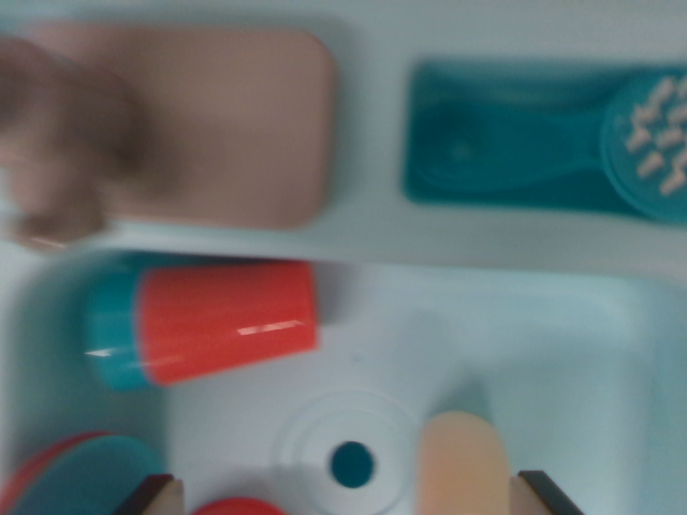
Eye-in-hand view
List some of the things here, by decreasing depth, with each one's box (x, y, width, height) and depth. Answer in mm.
1. red round object: [136, 262, 181, 123]; 207 mm
2. peach rounded object: [416, 412, 94, 103]; 194 mm
3. red round object: [0, 431, 109, 84]; 184 mm
4. teal scrub brush: [408, 72, 279, 150]; 160 mm
5. beige plastic faucet: [0, 21, 335, 228]; 159 mm

